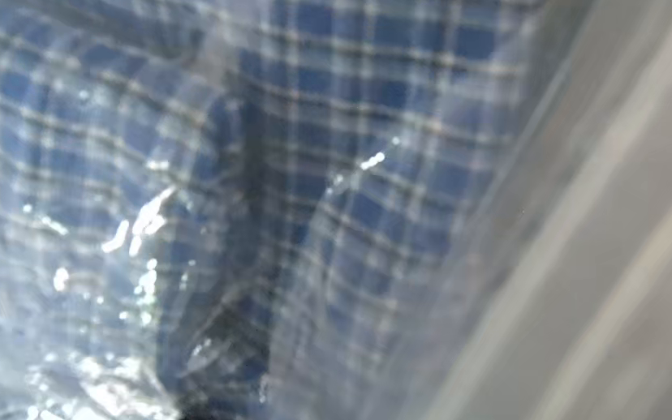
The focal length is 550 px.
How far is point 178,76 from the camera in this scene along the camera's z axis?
75mm

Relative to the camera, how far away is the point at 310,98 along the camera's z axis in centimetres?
7.5

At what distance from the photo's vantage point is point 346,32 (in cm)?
6.8

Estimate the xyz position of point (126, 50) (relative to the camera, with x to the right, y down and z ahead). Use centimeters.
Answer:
(-2.9, -2.1, 7.7)

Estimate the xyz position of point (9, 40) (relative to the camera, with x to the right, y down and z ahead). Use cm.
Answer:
(-4.5, -2.2, 7.7)

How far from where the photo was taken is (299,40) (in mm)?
70

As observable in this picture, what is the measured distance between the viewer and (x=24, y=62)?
7.6 centimetres

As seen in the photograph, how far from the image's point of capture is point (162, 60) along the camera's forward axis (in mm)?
77

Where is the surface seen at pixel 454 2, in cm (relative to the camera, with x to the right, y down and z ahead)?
(1.5, -2.4, 6.3)

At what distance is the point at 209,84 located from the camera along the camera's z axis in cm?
7.5

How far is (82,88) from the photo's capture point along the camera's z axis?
0.075 metres

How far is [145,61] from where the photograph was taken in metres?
0.077
